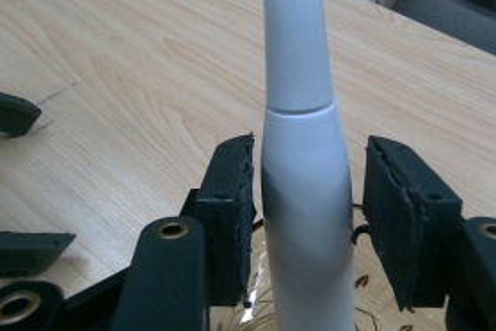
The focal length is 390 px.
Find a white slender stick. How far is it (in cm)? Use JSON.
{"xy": [297, 63], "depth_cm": 7.8}
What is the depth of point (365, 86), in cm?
30.9
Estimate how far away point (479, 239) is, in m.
0.066
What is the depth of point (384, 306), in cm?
19.9
